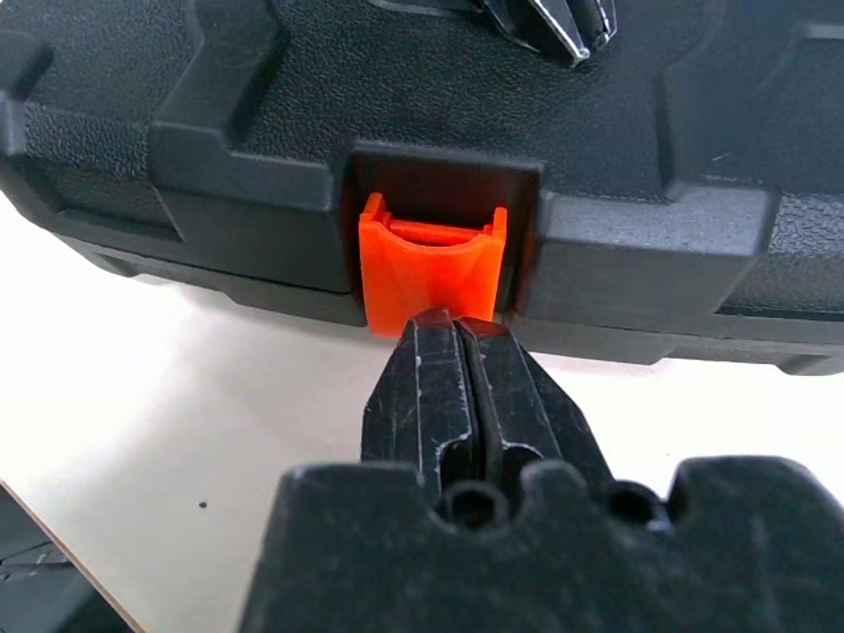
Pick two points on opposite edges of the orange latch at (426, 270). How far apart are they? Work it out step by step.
True span ≈ 2.6 cm
Endpoints: (360, 263), (498, 278)
Span in the image = √((498 − 360)² + (278 − 263)²) = 139 px
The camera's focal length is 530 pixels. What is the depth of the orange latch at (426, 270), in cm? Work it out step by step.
Depth = focal length × true span / span in the image = 530 × 2.6 / 139 = 9.9 cm
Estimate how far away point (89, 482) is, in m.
0.129
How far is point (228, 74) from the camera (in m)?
0.101
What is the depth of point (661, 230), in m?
0.086
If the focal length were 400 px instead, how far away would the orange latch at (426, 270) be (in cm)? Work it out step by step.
Depth = focal length × true span / span in the image = 400 × 2.6 / 139 = 7.5 cm
